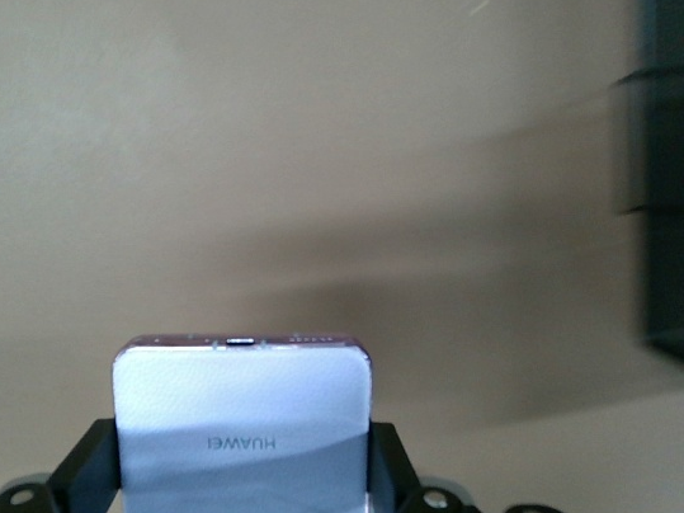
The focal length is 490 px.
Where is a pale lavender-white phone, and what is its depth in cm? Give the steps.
Location: (243, 431)
Edges: (119, 450), (366, 450)
Size in pixels = 366 - 119 = 247 px
Physical size ~ 7.5 cm
Distance = focal length * physical size / size in pixels = 490 * 7.5 / 247 = 14.9 cm
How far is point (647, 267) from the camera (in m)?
0.34
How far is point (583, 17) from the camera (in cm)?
31.1
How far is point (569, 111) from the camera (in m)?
0.32
